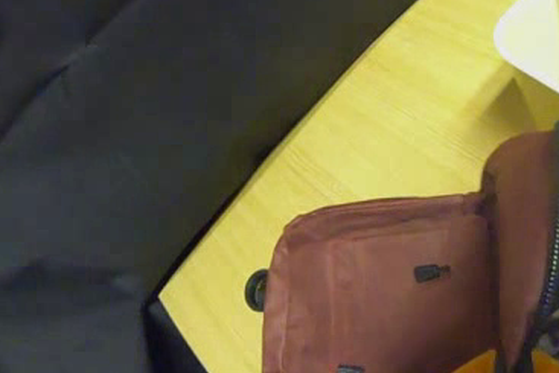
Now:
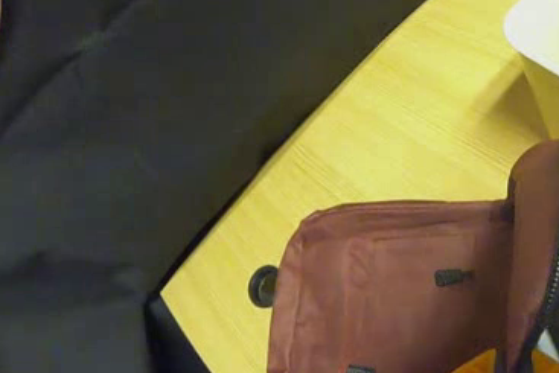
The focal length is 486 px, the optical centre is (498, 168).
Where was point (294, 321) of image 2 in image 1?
[285, 324]
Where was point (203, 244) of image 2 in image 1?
[199, 249]
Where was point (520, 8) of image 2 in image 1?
[510, 15]
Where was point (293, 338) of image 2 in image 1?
[285, 340]
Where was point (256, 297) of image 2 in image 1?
[252, 301]
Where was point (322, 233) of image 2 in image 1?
[304, 236]
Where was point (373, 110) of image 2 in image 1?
[366, 112]
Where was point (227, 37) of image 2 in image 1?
[215, 44]
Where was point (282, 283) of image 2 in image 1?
[272, 286]
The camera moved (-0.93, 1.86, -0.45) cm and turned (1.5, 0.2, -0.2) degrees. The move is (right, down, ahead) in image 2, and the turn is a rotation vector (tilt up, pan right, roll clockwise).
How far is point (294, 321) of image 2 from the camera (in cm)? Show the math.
Same point in image 1: (285, 324)
Lens distortion: too large to triangulate
Depth ≈ 35.8 cm
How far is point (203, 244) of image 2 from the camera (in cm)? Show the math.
Same point in image 1: (199, 249)
Lens distortion: too large to triangulate
Depth ≈ 53.1 cm
